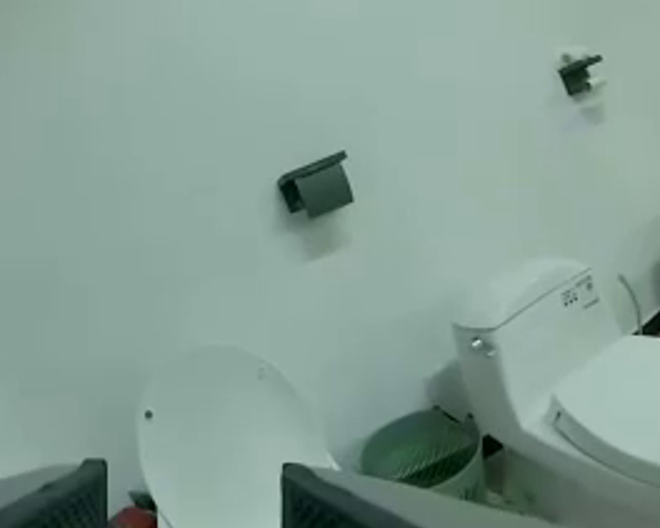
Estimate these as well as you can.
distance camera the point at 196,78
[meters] Around 1.00 m.
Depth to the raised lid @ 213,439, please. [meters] Around 0.71 m.
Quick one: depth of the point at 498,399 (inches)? Around 36 in.
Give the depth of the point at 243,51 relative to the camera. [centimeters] Around 103 cm.
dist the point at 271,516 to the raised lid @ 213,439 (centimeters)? Around 20 cm.
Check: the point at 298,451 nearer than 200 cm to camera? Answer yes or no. Yes.
